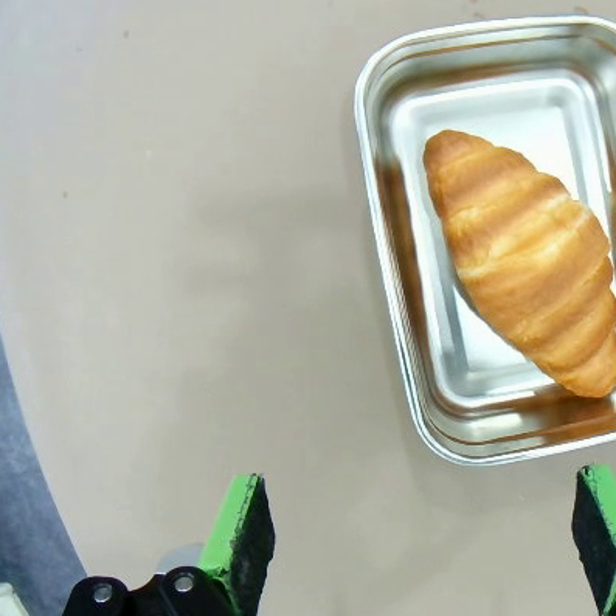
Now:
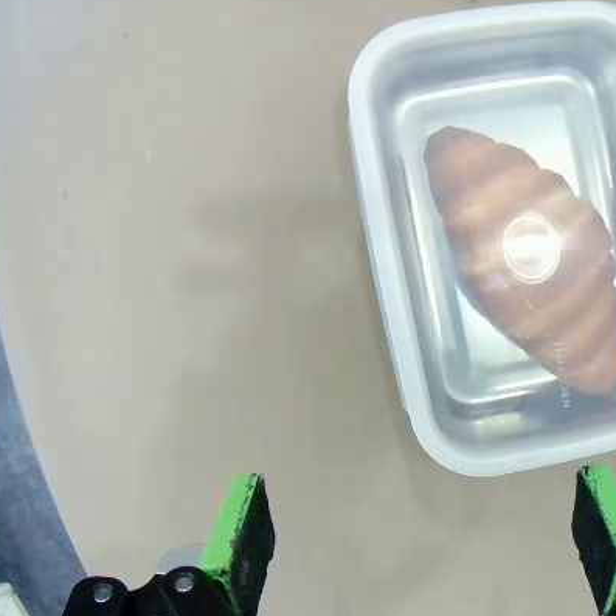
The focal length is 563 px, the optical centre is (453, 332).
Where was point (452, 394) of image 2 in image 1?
[450, 396]
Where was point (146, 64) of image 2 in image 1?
[147, 67]
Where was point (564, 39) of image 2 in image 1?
[562, 43]
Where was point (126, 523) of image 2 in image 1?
[127, 523]
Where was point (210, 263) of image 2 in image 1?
[210, 265]
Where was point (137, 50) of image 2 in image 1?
[138, 53]
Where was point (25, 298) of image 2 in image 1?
[26, 300]
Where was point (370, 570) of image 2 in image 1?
[369, 570]
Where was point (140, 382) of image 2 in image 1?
[141, 383]
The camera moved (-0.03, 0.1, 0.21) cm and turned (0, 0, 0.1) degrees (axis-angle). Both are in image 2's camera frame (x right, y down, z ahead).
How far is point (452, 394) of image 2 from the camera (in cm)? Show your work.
Same point in image 1: (450, 396)
Lens distortion: small
Without the rotation = (450, 396) rotated by (0, 0, -0.1) degrees = (450, 396)
Shift in x = 450 - 452 = -2 px, too small to triangulate
Depth ≈ 29.5 cm
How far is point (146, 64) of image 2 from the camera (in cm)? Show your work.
Same point in image 1: (147, 67)
Lens distortion: too large to triangulate
Depth ≈ 25.3 cm
